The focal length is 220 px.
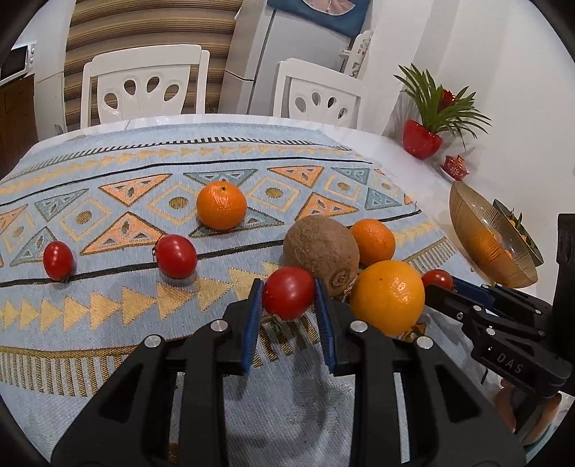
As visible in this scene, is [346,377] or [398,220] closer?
[346,377]

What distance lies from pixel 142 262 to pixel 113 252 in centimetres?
2.8

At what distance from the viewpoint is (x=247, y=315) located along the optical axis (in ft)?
0.280

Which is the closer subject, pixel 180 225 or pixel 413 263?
pixel 180 225

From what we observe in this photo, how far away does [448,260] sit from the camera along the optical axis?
0.236 meters

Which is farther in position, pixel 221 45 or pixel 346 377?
pixel 221 45

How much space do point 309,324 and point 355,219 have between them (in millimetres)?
140

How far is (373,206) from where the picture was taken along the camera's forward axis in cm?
27.1

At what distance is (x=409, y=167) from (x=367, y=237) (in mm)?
485

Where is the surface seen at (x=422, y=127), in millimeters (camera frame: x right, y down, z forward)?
(447, -340, 581)

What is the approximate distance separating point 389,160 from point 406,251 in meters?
0.365

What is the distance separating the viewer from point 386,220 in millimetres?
259

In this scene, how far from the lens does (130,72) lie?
349mm

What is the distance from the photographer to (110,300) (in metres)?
0.108

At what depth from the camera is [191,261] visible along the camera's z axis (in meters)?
0.133

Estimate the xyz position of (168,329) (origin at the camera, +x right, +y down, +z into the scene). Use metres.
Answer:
(-0.072, 0.060, 0.111)

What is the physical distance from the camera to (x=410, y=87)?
1.797 feet

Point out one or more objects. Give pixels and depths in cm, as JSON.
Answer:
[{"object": "kiwi", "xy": [322, 252], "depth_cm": 12.9}, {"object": "red tomato", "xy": [288, 293], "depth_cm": 10.9}, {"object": "big orange", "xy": [388, 296], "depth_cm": 12.1}]
